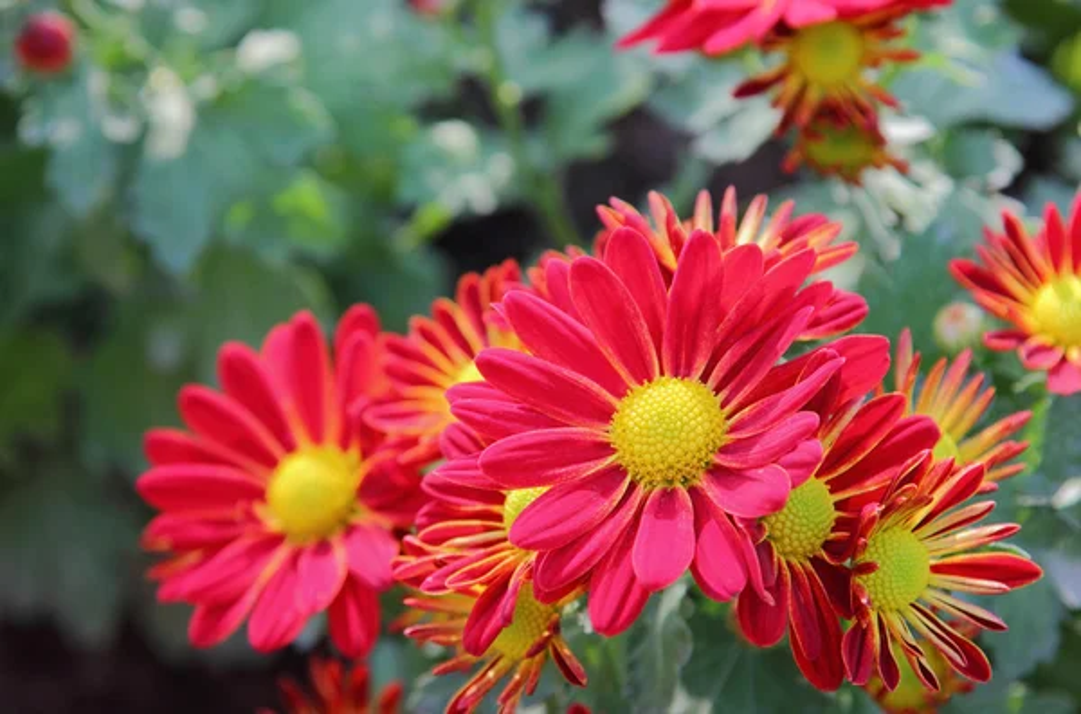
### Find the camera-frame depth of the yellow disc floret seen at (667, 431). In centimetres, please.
22.9 centimetres

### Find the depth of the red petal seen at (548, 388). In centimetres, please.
23.0 centimetres

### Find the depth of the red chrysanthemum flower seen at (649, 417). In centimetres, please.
23.1 centimetres

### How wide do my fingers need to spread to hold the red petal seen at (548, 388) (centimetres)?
0.6 centimetres

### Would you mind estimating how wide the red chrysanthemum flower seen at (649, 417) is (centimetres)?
5.2 centimetres

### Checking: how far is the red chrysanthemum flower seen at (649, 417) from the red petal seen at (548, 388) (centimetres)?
1.4 centimetres

